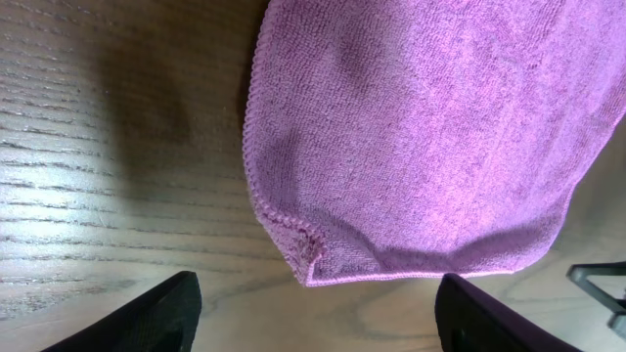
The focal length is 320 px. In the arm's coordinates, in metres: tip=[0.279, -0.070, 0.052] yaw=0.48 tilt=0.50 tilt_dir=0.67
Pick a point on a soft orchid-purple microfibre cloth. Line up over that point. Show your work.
Soft orchid-purple microfibre cloth: pixel (435, 107)
Where the gripper would land: (257, 216)
Gap right in the image ~ 0.115 m
Gap up in the image ~ 0.038 m
Image right, in the arm's axes = (cos(yaw), sin(yaw)) = (cos(0.48), sin(0.48)) = (0.887, 0.462)
Image up, in the arm's axes = (-sin(yaw), cos(yaw)) = (-0.462, 0.887)
Move = gap right * image right + gap up * image up = 0.115 * (0.887, 0.462) + 0.038 * (-0.462, 0.887) = (0.084, 0.087) m
New position = tip + move = (0.279, -0.070) + (0.084, 0.087) = (0.363, 0.017) m
Length of the move = sqrt(0.084**2 + 0.087**2) = 0.121 m
Lined up to begin with (within 0.02 m)? 0.121 >= 0.02, so no
